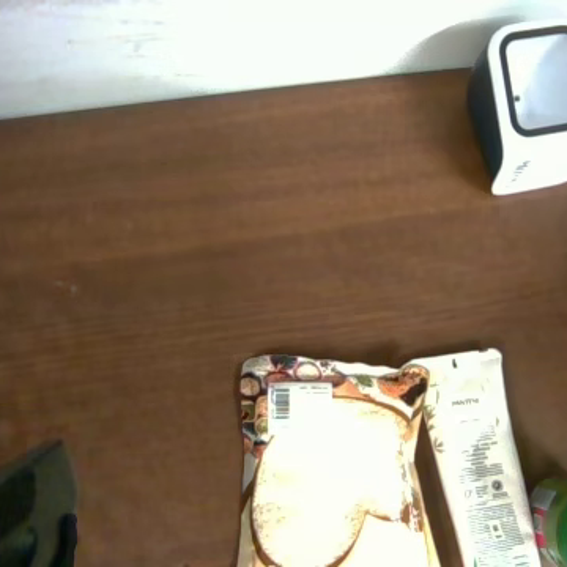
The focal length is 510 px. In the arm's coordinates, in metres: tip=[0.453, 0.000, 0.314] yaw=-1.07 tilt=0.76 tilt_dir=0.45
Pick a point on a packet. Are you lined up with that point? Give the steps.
Packet: at (331, 411)
Spot straight below the gripper: (307, 448)
Offset right in the picture ≈ 0.018 m
Offset up in the picture ≈ 0.028 m
Picture right, in the arm's axes = (cos(yaw), sin(yaw)) = (cos(-1.07), sin(-1.07)) = (0.480, -0.877)
Picture up, in the arm's axes = (-sin(yaw), cos(yaw)) = (0.877, 0.480)
Move = offset right * picture right + offset up * picture up = 0.018 * (0.480, -0.877) + 0.028 * (0.877, 0.480) = (0.033, -0.002) m
Goal = tip + move = (0.453, 0.000) + (0.033, -0.002) = (0.486, -0.002) m
Distance to move = sqrt(0.033^2 + (-0.002)^2) = 0.033 m
Lined up (within 0.02 m)? 0.033 >= 0.02, so no
